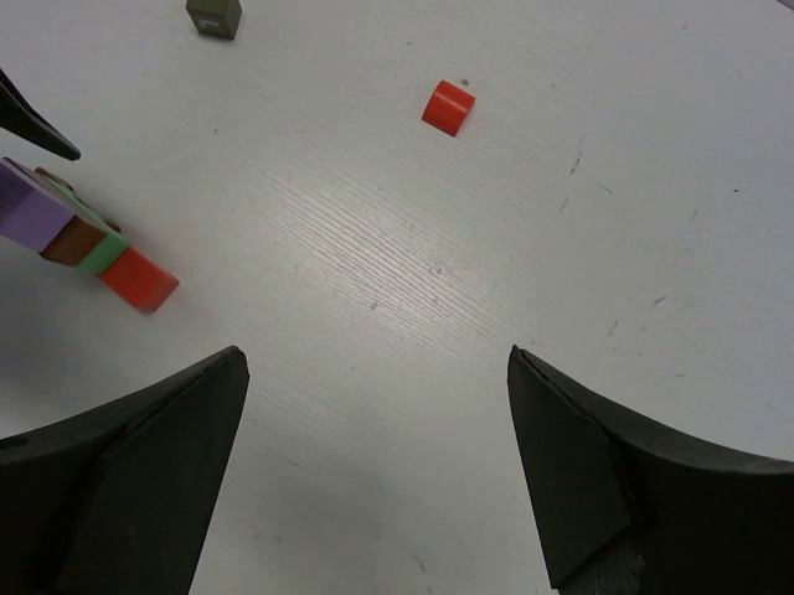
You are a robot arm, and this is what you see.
> Measure the width of the red block at pixel column 144, row 285 from the image. A rough figure will do. Write numbers in words.
Four centimetres
> The red block at pixel column 144, row 285 and the lilac block at pixel column 34, row 217: which one is nearer to the camera?
The lilac block
